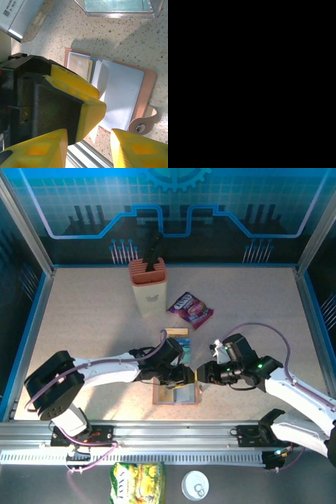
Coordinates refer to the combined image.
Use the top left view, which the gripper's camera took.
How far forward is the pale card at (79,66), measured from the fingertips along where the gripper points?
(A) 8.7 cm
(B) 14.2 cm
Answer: (B)
